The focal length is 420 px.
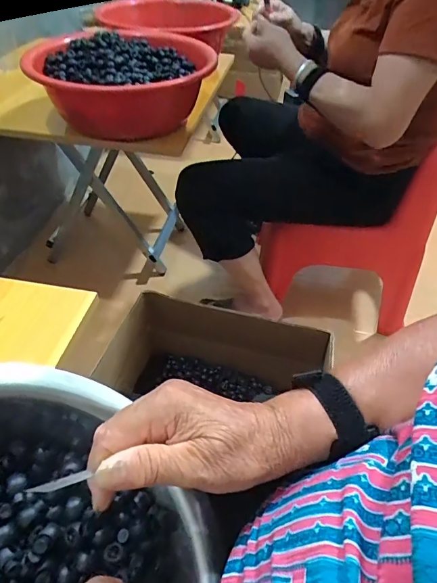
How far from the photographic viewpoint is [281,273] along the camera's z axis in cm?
113.4

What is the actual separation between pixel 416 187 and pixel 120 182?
826 mm

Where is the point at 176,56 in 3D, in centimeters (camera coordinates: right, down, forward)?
(-8.2, -45.8, 80.9)

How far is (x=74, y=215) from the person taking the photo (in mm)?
1356

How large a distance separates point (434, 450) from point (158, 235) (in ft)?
4.11

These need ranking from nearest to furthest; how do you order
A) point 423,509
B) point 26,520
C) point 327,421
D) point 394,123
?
1. point 423,509
2. point 327,421
3. point 26,520
4. point 394,123

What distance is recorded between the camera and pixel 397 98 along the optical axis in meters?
0.68

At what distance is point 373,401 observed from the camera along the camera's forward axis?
0.28 metres

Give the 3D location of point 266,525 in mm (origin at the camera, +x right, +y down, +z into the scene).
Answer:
(30, 144, 255)

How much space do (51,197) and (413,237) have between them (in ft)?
3.57

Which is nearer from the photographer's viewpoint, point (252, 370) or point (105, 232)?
point (252, 370)

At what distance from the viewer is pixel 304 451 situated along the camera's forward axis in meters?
0.26

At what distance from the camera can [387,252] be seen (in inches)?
38.53

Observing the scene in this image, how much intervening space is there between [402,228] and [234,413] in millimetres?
821

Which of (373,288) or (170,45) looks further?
(373,288)

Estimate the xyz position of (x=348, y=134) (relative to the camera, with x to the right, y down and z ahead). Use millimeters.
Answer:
(223, -268, 712)

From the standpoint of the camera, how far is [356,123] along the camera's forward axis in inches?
26.67

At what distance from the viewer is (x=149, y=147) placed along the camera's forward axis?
0.75 metres

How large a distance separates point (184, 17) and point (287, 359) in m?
0.82

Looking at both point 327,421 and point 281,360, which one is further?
point 281,360

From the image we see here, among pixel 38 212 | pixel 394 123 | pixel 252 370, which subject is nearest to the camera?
pixel 394 123

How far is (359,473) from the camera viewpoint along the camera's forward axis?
22.9 cm

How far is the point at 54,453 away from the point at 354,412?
0.23m
